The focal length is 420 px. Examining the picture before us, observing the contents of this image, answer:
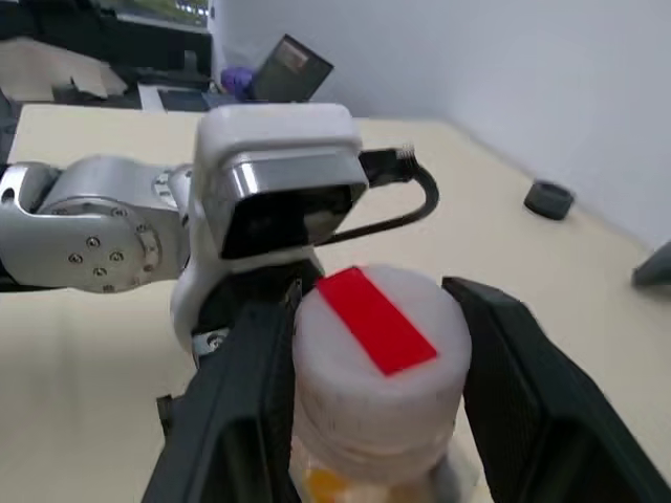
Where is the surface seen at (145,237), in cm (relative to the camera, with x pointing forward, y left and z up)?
(19.0, 8.6, 0.6)

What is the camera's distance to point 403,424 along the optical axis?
0.251 feet

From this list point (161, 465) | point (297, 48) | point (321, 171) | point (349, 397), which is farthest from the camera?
point (297, 48)

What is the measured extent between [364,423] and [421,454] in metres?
0.018

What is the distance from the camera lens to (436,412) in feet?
0.255

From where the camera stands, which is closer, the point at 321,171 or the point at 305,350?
the point at 305,350

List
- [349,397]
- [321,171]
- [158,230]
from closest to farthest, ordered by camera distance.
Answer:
[349,397], [321,171], [158,230]

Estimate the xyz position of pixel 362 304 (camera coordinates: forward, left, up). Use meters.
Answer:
(0.091, -0.007, -0.012)

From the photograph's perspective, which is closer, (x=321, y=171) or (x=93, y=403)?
(x=321, y=171)

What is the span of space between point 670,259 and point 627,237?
0.171m

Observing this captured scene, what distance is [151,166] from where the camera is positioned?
0.212m

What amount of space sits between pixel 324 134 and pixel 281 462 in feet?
0.288

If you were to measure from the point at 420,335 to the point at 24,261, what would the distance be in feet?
0.595

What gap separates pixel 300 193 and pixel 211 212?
0.095 feet

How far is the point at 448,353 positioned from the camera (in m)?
0.081

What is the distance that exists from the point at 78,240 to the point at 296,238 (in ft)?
0.350

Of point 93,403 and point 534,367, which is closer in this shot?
point 534,367

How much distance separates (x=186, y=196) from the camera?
193 millimetres

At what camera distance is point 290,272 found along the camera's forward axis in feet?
0.539

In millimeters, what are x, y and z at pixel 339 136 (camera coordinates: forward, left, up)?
(123, -3, 34)

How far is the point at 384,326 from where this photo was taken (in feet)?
0.281

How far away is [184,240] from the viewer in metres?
0.200

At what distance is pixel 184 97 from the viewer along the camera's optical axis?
97.3cm
